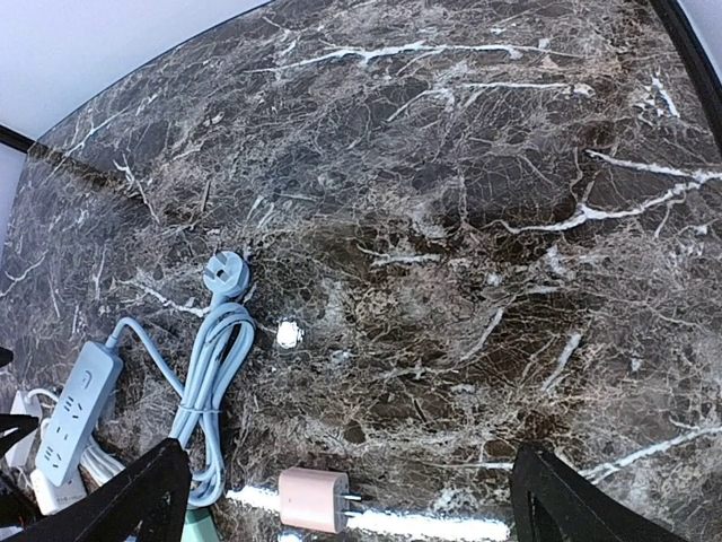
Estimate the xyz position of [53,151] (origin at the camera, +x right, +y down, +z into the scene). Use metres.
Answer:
(-0.564, -0.228, 0.560)

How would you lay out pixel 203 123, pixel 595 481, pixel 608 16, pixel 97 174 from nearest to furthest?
pixel 595 481, pixel 608 16, pixel 203 123, pixel 97 174

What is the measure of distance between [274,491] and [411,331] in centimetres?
16.6

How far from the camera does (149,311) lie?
1.158ft

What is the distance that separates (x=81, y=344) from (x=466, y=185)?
0.464 m

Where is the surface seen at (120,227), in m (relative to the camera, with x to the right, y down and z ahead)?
(-0.274, -0.053, 0.402)

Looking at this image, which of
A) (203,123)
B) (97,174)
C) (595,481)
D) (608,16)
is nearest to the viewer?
(595,481)

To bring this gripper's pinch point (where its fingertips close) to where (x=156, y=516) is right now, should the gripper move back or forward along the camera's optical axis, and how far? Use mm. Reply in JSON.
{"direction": "back", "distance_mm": 17}

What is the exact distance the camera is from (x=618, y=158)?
21.9cm

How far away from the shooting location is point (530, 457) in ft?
0.275

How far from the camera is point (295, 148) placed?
0.322m

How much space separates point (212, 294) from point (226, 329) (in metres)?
0.063

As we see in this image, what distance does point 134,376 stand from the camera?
1.136 ft

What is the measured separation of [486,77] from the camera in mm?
268

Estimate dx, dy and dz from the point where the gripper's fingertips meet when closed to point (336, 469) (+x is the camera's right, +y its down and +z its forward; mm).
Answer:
(-10, 89, 158)

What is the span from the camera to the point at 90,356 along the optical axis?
332 millimetres

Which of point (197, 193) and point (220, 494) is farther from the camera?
point (197, 193)

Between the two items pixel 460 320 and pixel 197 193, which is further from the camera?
pixel 197 193

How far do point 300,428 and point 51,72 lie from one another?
72.0cm

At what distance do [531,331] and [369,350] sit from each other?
10.9cm

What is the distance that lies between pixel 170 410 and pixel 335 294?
198 millimetres

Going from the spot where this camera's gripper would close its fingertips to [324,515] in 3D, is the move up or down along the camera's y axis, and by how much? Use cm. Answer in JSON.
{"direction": "down", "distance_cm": 10.8}

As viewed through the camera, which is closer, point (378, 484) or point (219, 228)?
point (378, 484)

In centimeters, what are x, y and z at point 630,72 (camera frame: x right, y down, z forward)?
(22.2, -15.8, 22.3)

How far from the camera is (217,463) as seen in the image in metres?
0.269

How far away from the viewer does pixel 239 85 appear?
1.219 ft

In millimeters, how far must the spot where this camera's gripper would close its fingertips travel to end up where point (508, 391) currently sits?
163
